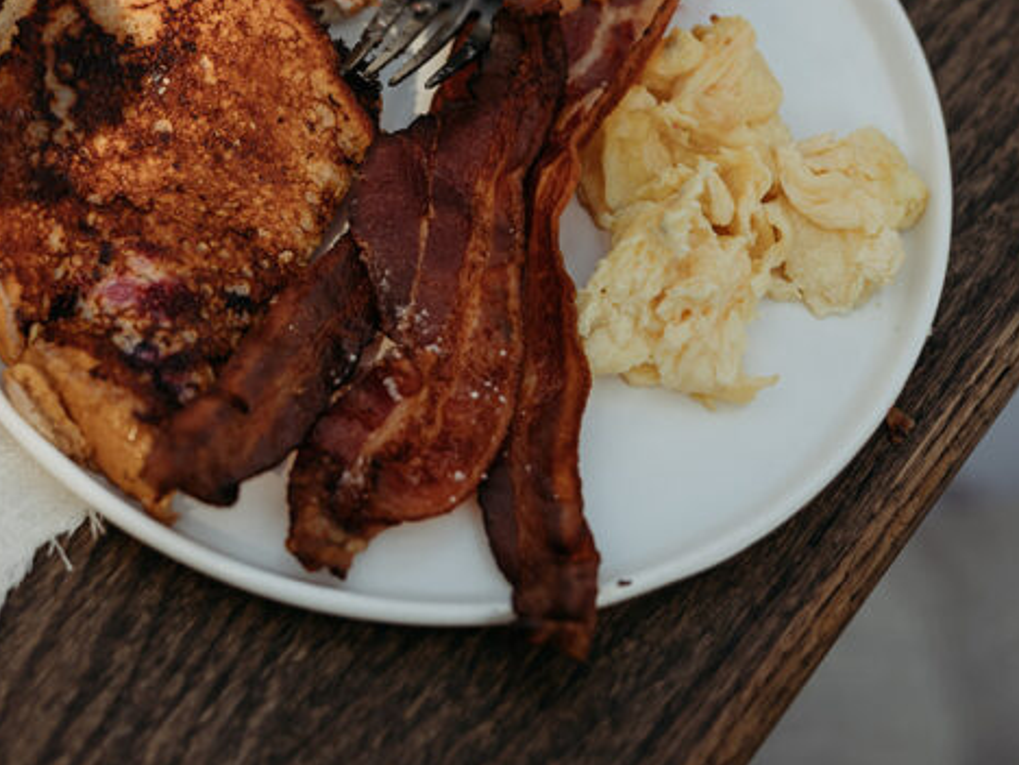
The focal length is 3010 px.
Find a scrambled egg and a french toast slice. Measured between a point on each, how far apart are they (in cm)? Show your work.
Scrambled egg: pixel (728, 216), depth ~ 67.2 cm
French toast slice: pixel (140, 181), depth ~ 66.2 cm
Gap across the image ~ 13.0 cm
Depth gap = 67.2 - 66.2 = 1.0 cm
Total distance = sqrt(gap across the image**2 + depth gap**2) = sqrt(13.0**2 + 1.0**2) = 13.0 cm
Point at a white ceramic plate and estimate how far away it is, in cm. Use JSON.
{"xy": [632, 436], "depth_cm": 66.0}
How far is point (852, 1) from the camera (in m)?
0.734
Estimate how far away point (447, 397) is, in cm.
64.3
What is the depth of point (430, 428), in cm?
64.1
